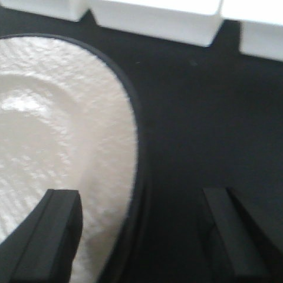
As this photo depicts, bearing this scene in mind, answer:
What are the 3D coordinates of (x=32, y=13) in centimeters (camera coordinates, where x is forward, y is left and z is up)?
(37.5, 14.1, 16.6)

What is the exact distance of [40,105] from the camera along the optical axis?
0.20 metres

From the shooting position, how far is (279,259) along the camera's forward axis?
72 millimetres

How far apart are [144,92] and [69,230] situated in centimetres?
20.1

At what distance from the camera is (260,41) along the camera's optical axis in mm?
226

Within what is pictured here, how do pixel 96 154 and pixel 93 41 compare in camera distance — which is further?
pixel 93 41

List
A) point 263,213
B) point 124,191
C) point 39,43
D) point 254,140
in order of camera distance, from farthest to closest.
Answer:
1. point 254,140
2. point 39,43
3. point 124,191
4. point 263,213

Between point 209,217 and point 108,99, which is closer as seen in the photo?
point 209,217

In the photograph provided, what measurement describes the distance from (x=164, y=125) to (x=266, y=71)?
0.11 meters

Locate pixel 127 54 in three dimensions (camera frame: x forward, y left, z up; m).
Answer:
(0.306, 0.014, 0.093)

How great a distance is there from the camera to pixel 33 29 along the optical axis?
360 millimetres

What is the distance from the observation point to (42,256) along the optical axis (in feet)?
0.24

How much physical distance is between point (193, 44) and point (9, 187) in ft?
0.71

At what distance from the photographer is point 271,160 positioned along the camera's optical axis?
21.8cm

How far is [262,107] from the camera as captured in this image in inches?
9.58

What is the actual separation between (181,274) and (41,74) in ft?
0.53

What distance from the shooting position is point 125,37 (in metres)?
0.32

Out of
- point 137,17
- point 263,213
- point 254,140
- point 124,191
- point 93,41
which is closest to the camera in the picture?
point 263,213

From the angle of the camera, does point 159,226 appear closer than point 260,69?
Yes

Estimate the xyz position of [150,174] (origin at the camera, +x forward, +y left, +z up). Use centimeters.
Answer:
(22.6, -0.7, -2.6)

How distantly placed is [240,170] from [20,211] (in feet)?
0.50

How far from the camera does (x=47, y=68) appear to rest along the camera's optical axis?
203 millimetres

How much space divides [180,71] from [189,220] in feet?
0.47
